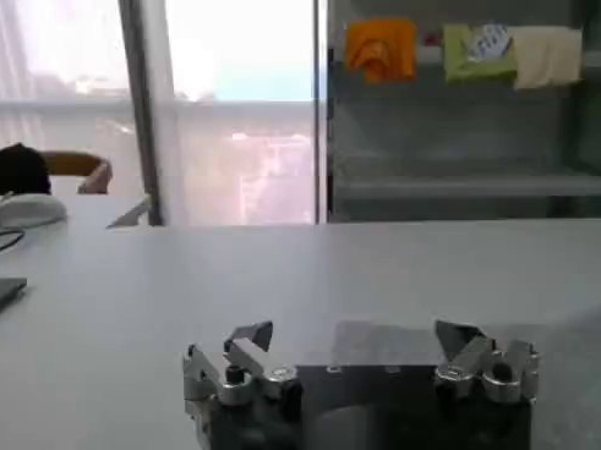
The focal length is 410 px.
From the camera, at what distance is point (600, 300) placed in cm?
35.9

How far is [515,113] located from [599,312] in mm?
1315

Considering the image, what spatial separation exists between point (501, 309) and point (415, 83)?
1.226m

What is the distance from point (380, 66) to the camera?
3.382 ft

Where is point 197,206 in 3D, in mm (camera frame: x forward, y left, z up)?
(1781, 438, 81)

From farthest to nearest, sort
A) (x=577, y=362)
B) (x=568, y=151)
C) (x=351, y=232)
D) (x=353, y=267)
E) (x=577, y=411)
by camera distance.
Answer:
1. (x=568, y=151)
2. (x=351, y=232)
3. (x=353, y=267)
4. (x=577, y=362)
5. (x=577, y=411)

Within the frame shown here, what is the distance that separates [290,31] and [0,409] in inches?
61.19

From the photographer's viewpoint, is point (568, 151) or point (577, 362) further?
point (568, 151)

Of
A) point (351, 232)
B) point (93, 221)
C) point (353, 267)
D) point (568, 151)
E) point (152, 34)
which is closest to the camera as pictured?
point (353, 267)

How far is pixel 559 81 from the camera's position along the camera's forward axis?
1.052m

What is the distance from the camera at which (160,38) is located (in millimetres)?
1599

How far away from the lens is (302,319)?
349 mm

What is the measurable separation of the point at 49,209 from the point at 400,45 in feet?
2.833

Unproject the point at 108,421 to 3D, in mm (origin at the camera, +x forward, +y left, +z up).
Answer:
(247, 114, -117)

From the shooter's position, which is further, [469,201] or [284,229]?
[469,201]

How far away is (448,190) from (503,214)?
0.536 meters

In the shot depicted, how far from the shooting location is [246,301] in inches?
15.06

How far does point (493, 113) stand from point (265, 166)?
916 millimetres

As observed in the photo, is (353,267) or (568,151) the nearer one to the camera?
(353,267)

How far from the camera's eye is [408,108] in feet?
4.699

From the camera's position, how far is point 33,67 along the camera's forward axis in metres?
1.649

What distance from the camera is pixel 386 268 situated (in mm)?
442

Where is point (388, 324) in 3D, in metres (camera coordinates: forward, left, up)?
(0.334, -0.075, -0.084)
